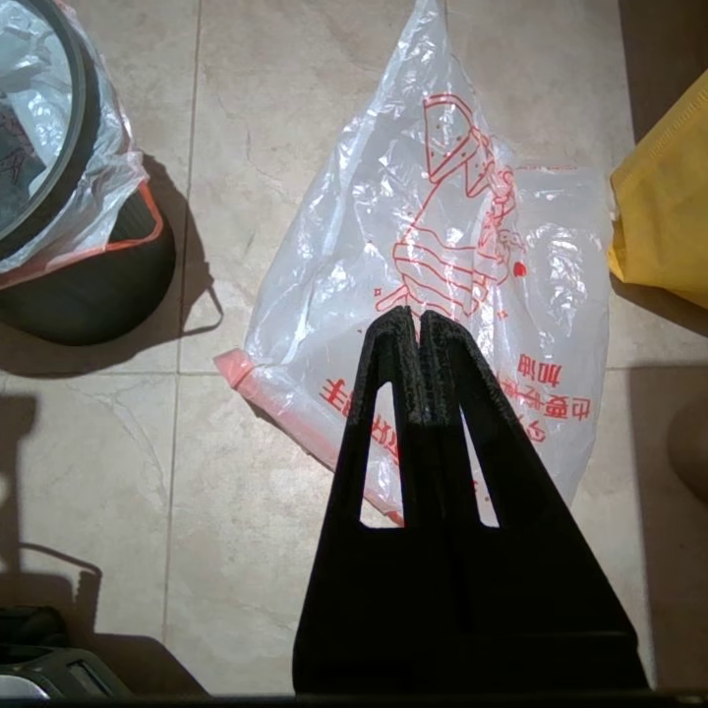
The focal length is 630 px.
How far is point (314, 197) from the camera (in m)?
0.623
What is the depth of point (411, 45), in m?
0.603
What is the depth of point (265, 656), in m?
0.613
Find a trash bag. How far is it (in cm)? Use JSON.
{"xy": [454, 232], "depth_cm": 62.9}
